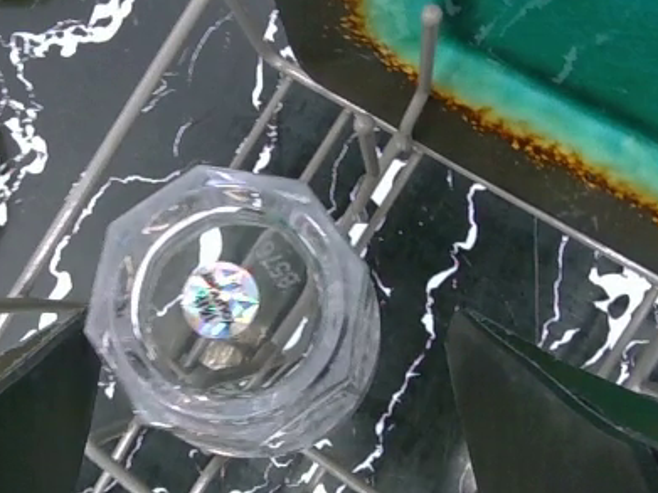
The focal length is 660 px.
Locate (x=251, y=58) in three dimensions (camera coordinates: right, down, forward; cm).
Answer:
(-3.4, -8.2, 28.5)

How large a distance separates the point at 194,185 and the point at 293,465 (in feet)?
0.579

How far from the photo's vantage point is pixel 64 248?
28.8cm

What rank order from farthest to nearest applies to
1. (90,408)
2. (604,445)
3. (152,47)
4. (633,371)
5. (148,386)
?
(152,47), (633,371), (90,408), (148,386), (604,445)

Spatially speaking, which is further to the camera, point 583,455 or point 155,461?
point 155,461

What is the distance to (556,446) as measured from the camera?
0.097 metres

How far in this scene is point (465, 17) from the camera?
6.31 inches

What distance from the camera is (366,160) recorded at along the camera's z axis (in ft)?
0.864

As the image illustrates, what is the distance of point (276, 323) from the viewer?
4.34 inches

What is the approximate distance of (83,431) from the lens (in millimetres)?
133

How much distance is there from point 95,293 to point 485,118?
0.130 meters

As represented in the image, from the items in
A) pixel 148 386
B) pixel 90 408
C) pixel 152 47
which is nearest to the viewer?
pixel 148 386

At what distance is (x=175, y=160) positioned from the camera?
284 mm

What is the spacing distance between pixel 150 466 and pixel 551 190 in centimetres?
19.0

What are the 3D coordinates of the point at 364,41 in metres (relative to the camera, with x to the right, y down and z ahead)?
(0.010, -0.060, 0.194)

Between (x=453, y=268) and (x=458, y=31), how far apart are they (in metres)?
0.114

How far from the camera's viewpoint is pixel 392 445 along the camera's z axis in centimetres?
25.6

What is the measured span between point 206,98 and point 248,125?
24mm

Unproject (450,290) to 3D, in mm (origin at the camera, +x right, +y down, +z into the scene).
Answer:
(46, 17, 260)

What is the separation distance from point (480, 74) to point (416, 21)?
2.4 centimetres

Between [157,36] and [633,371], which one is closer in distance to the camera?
[633,371]

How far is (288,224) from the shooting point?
112mm

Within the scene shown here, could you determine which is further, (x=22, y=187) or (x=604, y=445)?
(x=22, y=187)
